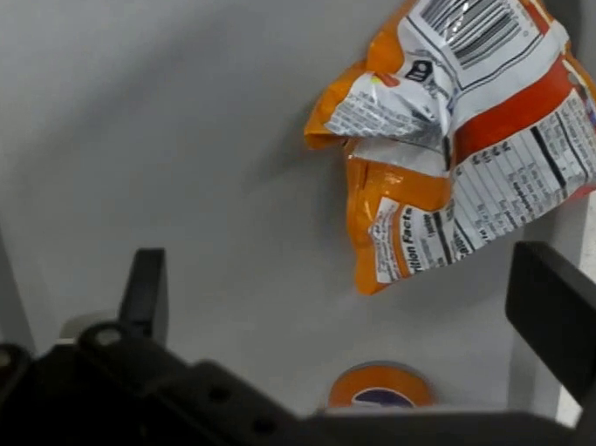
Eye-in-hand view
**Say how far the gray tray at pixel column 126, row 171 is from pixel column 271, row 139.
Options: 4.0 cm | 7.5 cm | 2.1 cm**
7.5 cm

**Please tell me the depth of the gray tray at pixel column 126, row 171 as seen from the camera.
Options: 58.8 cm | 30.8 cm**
30.8 cm

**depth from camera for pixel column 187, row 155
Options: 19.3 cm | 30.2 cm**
30.2 cm

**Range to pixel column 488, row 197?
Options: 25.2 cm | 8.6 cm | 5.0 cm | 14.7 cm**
25.2 cm

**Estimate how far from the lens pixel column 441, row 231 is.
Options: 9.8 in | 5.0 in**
9.8 in

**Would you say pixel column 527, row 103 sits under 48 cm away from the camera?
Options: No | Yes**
Yes

